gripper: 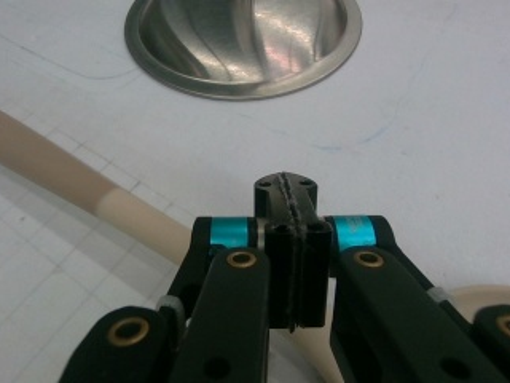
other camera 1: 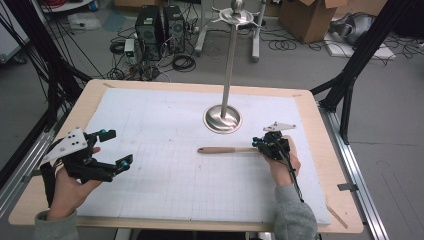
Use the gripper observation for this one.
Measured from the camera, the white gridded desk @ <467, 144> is 16.7 cm away.
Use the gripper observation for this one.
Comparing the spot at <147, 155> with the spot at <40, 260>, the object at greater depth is the spot at <147, 155>.
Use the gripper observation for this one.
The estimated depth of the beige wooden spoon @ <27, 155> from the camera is 15.1 cm.
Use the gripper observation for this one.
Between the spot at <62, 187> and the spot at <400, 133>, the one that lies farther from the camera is the spot at <400, 133>.
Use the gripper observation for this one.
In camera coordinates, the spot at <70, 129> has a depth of 17.2 cm.
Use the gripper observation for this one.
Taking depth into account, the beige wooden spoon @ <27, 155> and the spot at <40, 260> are 4.9 cm apart.
